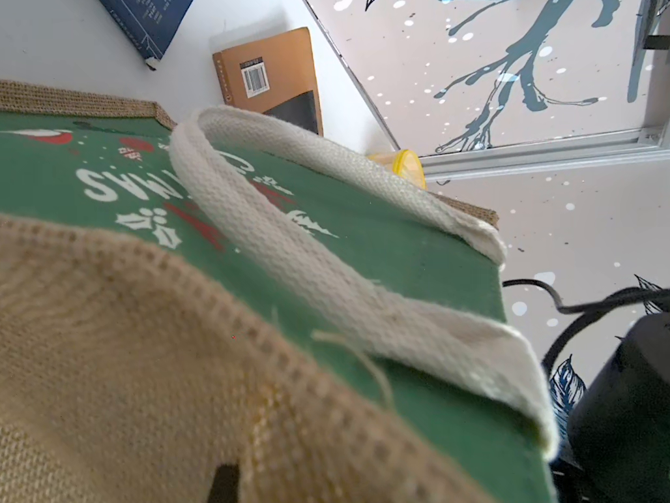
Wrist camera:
What depth would a depth sensor at the camera report for point 615,404 in centimeters? Leave out the unit. Answer: 21.1
distance camera point 602,482
Measure in centimeters. Leave out the unit. Answer: 22.1
Would you say point 465,21 sits under 160 centimetres away from the camera? (Y/N) Answer: Y
How far off is point 47,53 from whoever took this picture in centimeters? Leave out the unit. Answer: 24.1
Of point 653,363 and point 435,15, which lies nearer to the camera? Answer: point 653,363
